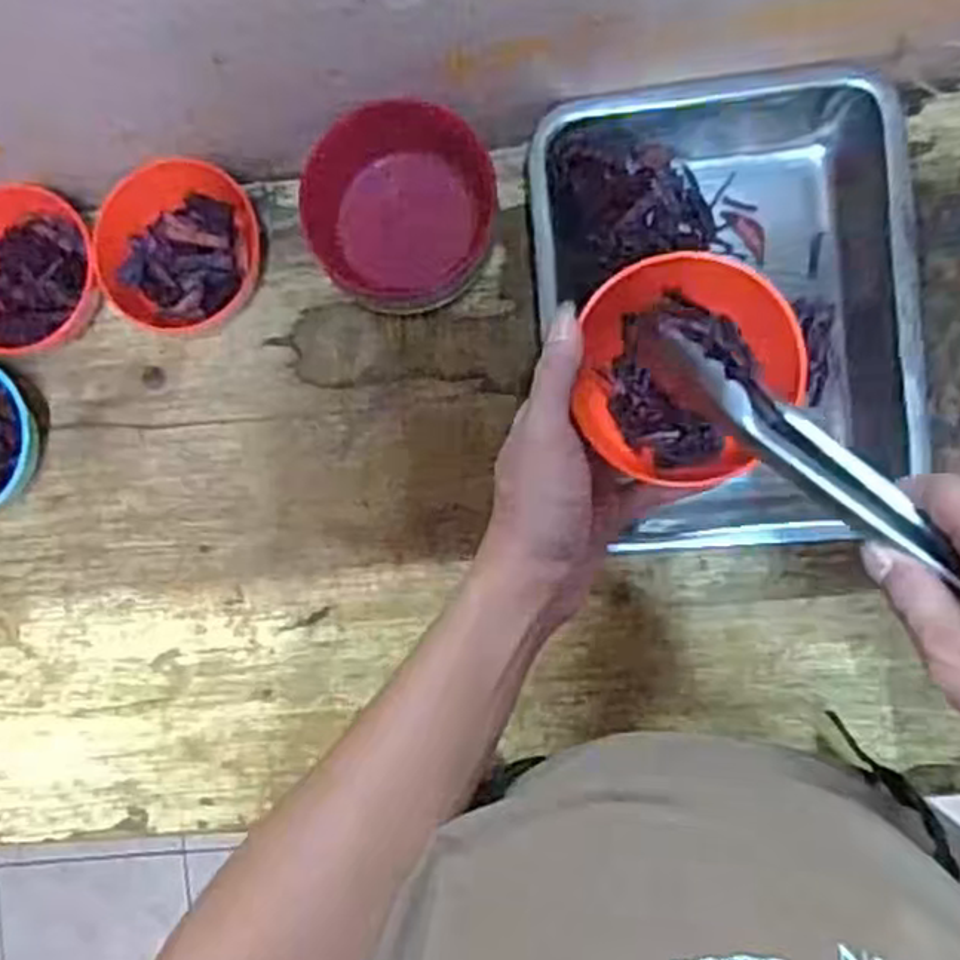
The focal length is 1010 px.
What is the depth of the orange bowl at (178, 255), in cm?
68.0
